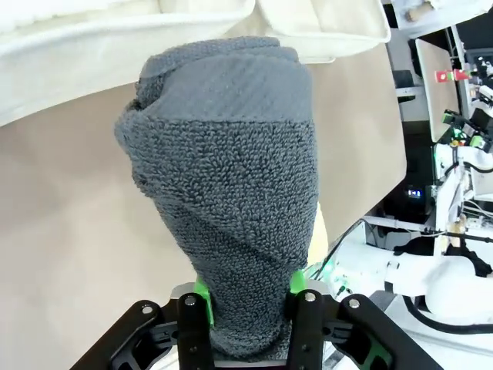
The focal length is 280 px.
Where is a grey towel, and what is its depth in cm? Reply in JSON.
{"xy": [216, 131], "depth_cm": 7.9}
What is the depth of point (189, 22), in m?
0.156
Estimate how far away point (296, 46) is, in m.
0.288
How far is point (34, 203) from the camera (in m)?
0.211
